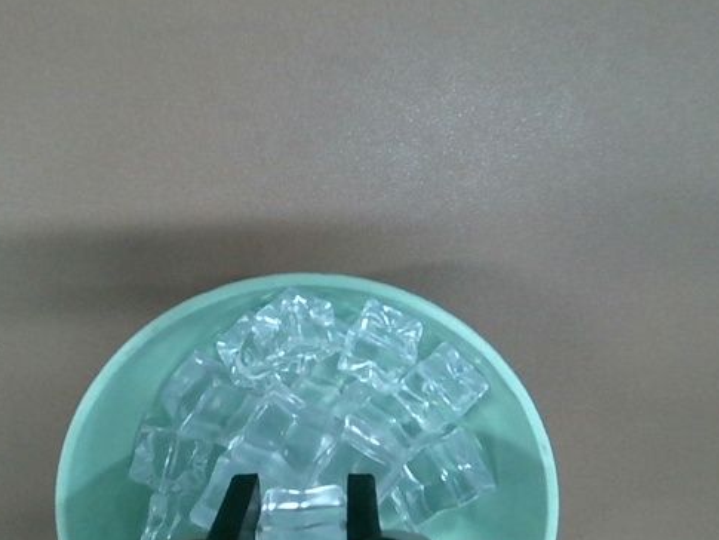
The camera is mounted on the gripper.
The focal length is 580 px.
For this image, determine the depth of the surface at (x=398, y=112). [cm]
Close to 19 cm.
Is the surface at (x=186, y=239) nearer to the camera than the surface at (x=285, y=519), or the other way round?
It's the surface at (x=285, y=519).
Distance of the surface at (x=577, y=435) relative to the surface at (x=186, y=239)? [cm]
Straight line: 15 cm.
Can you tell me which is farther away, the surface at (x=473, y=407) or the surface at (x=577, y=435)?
The surface at (x=577, y=435) is the farther one.
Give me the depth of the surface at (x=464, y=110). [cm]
Roughly 19 cm from the viewpoint.
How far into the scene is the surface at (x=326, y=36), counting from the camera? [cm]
Somewhere near 19 cm.
